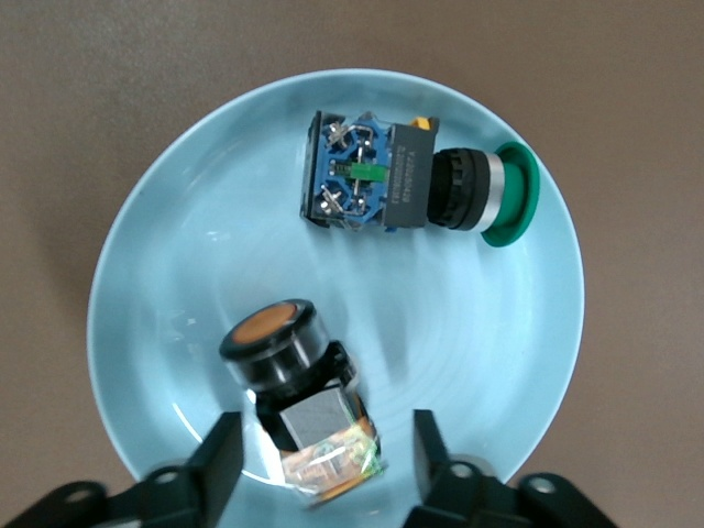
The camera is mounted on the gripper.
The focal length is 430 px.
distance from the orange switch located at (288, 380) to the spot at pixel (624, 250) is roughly 16.8 cm
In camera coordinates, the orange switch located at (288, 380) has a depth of 13.7 cm.
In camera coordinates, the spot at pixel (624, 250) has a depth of 20.1 cm.
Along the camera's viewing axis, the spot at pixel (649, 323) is 21.3 cm out.
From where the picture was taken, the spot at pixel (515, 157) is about 14.9 cm away.
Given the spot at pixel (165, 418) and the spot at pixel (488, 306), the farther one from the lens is the spot at pixel (488, 306).
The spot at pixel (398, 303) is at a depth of 17.6 cm.
